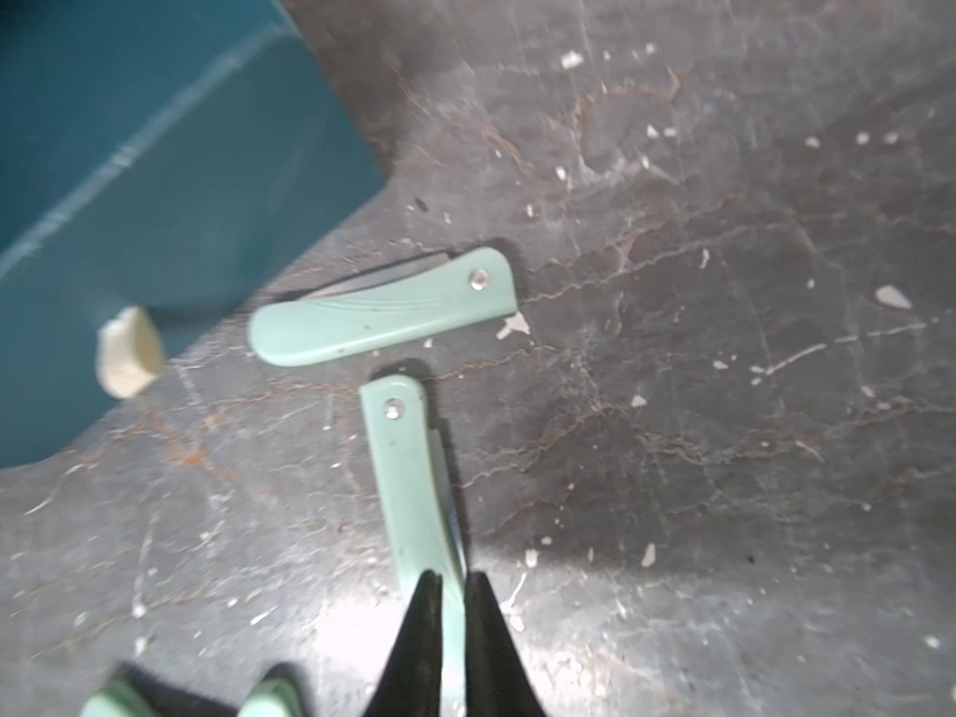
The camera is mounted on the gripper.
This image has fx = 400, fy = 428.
Q1. Gripper-frame vertical error to the pale green knife located at (432, 294) in centimeters?
A1. Estimate: 4.5 centimeters up.

Q2. Please report the left/right offset of the pale green knife located at (432, 294) from the gripper. [centimeters]
A2. 1.0 centimeters left or so.

Q3. How much more must the gripper move forward for its fingers to be level with the pale green knife located at (432, 294) in centimeters?
A3. Around 6.8 centimeters to go.

